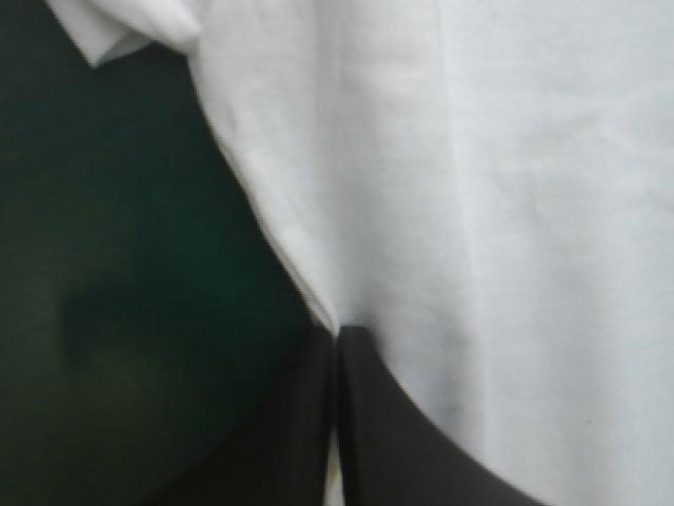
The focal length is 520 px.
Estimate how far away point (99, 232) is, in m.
0.11
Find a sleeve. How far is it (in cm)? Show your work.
Location: (108, 28)
Edges: (68, 33), (200, 33)
Size in pixels = 200 - 68 = 132 px
Actual size ≈ 2.5 cm
Depth = focal length · actual size / size in pixels = 520 · 2.5 / 132 = 9.8 cm
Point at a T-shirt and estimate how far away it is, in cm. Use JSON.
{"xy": [453, 166], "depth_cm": 11.3}
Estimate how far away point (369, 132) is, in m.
0.11
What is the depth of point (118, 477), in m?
0.12
